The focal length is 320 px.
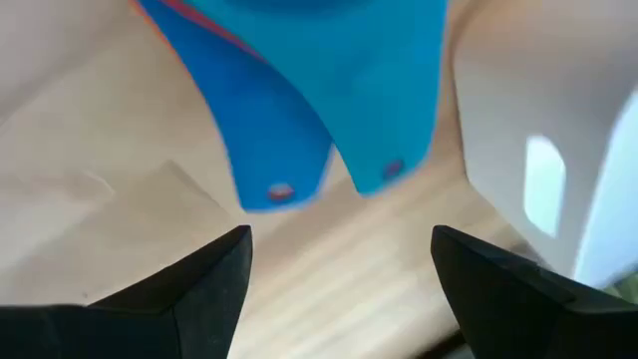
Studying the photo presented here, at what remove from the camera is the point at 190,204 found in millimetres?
159

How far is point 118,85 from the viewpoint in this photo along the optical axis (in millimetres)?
120

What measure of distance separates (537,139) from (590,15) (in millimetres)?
44

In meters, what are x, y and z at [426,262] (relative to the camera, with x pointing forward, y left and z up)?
(0.264, -0.090, -0.066)

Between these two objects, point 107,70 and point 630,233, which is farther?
point 630,233

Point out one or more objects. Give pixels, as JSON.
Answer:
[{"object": "blue handles", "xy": [298, 130]}]

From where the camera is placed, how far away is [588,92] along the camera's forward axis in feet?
0.323

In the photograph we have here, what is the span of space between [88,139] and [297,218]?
0.353 feet

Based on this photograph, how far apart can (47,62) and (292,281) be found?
0.173m

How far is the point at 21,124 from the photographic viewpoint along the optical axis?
116 mm

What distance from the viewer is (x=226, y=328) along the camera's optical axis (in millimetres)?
83

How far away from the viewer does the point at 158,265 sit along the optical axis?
0.174 metres

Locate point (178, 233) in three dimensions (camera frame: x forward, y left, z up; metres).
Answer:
(0.166, 0.071, -0.026)

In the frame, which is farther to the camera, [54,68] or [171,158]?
[171,158]

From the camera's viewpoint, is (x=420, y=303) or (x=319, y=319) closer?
(x=319, y=319)

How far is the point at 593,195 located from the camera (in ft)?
0.374

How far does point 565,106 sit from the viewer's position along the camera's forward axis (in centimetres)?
10.7

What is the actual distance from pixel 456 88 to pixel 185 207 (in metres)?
0.154
